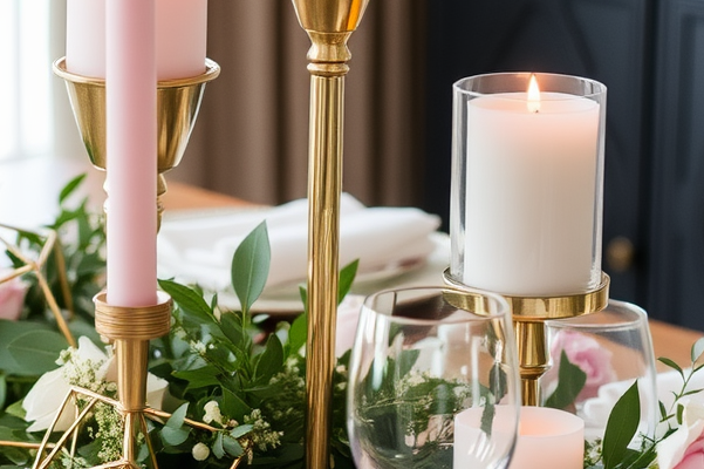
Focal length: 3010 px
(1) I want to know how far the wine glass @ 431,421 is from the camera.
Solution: 1.30 metres.
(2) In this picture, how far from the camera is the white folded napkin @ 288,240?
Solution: 1.92 metres.
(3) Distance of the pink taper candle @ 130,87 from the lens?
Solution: 1.35 metres.
